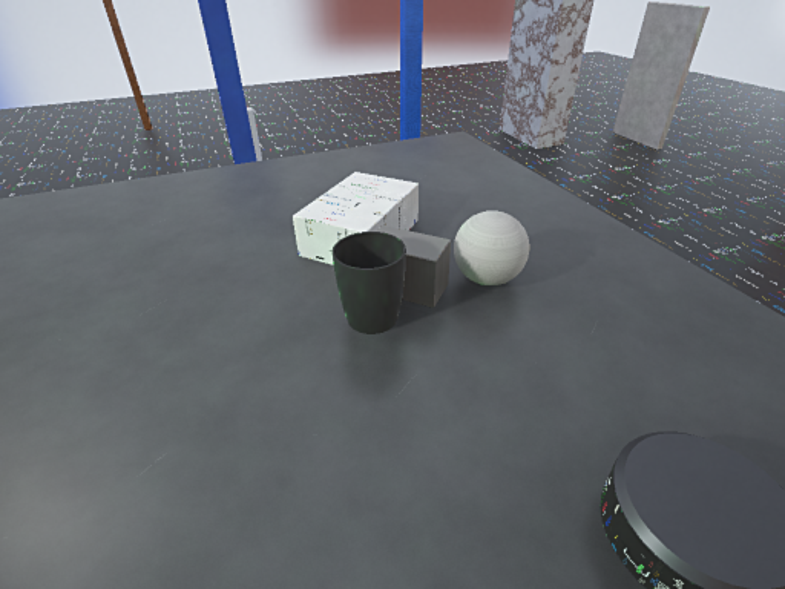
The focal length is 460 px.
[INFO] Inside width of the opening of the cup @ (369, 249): 5.3 cm
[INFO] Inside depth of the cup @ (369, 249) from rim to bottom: 6.3 cm
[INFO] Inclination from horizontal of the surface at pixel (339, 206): 0°
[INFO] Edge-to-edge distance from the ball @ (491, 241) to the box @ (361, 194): 7.2 cm
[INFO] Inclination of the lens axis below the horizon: 37°
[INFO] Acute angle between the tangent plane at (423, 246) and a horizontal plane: 0°
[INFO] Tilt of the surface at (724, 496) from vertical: 90°
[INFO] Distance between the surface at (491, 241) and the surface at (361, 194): 16.4 cm
